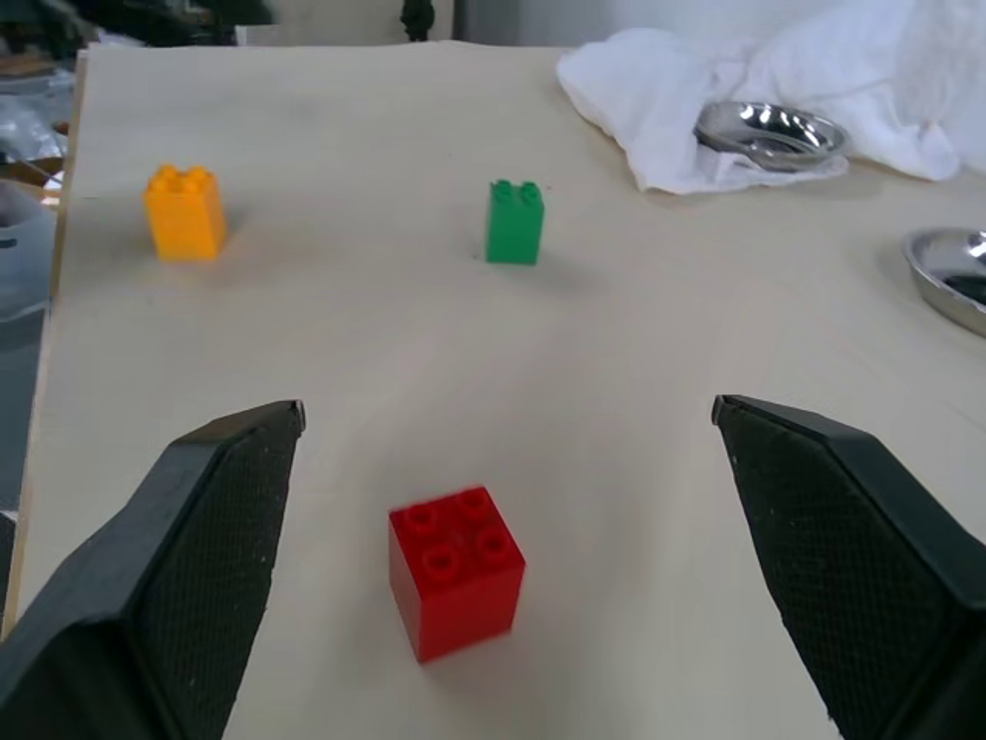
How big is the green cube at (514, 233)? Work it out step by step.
Physical size ≈ 4.4 cm
Edge pixels: (513, 262), (517, 186)
Size in pixels = sqrt((517 - 513)^2 + (262 - 186)^2) = 76 px
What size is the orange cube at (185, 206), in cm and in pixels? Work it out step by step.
Physical size ≈ 4.7 cm
Edge pixels: (185, 173), (185, 259)
Size in pixels = 259 - 173 = 86 px
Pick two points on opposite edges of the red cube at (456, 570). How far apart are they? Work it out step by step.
Physical size ≈ 4.3 cm
Edge pixels: (432, 501), (480, 638)
Size in pixels = sqrt((480 - 432)^2 + (638 - 501)^2) = 145 px
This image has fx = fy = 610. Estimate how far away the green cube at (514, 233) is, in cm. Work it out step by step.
Depth = focal length * physical size / size in pixels = 610 * 4.4 / 76 = 35.3 cm
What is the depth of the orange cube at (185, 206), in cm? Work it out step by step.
Depth = focal length * physical size / size in pixels = 610 * 4.7 / 86 = 33.3 cm
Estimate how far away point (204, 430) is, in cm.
8.0
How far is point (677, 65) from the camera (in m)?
0.567
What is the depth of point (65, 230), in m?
0.349
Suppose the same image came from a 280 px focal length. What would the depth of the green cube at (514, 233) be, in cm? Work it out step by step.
Depth = focal length * physical size / size in pixels = 280 * 4.4 / 76 = 16.2 cm
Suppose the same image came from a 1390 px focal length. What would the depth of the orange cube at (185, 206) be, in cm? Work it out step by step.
Depth = focal length * physical size / size in pixels = 1390 * 4.7 / 86 = 76.0 cm
